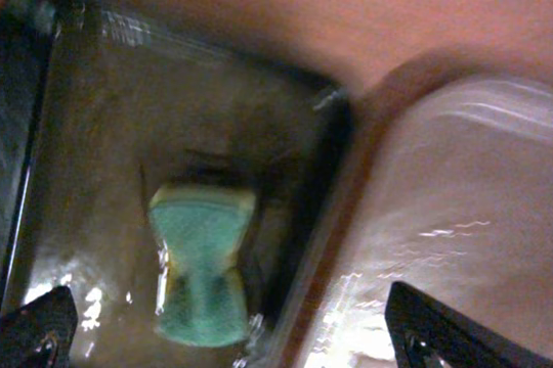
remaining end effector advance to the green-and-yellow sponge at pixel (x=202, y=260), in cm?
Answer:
8.0 cm.
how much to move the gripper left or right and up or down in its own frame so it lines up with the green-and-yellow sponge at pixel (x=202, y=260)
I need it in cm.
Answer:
Left: 1.7 cm, then down: 5.0 cm.
